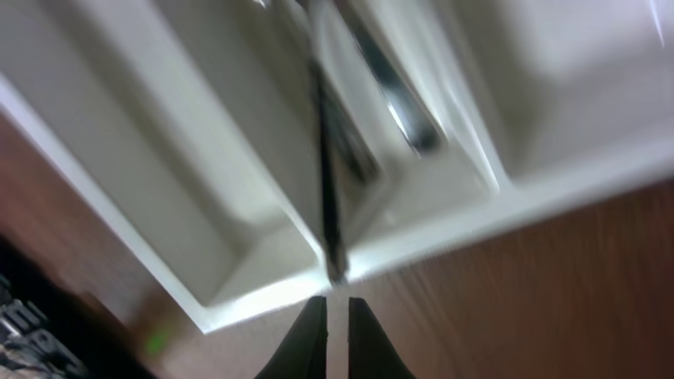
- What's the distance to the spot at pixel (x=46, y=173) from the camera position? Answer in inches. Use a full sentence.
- The camera is separated from the spot at pixel (x=46, y=173) by 10.7 in.
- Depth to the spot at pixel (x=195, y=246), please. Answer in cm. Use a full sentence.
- The depth of the spot at pixel (x=195, y=246) is 23.8 cm.
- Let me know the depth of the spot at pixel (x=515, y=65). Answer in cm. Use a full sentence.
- The distance from the camera to the spot at pixel (x=515, y=65) is 17.8 cm.
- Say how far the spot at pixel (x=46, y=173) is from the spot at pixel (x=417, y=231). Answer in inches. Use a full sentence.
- The distance separating the spot at pixel (x=46, y=173) and the spot at pixel (x=417, y=231) is roughly 11.5 in.
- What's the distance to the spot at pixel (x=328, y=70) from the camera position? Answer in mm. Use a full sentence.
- The camera is separated from the spot at pixel (x=328, y=70) by 196 mm.
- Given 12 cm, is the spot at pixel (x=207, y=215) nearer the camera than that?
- no
